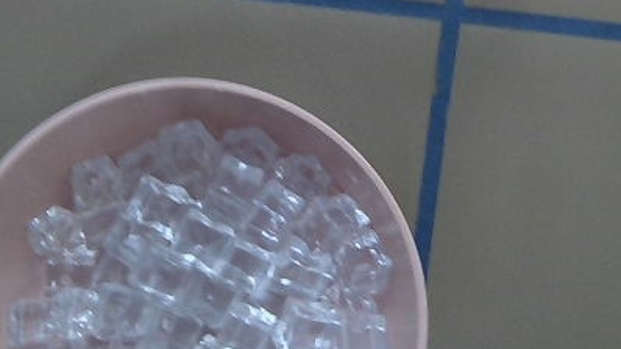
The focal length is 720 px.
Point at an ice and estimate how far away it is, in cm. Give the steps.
Location: (55, 232)
Edge pixels: (43, 212), (70, 263)
Apparent size = sqrt((70 - 43)^2 + (263 - 212)^2) = 58 px
Real size ≈ 2.8 cm
Depth = focal length * real size / apparent size = 720 * 2.8 / 58 = 34.8 cm
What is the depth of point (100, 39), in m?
0.40
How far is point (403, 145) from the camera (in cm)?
39.2
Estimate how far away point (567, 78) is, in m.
0.39
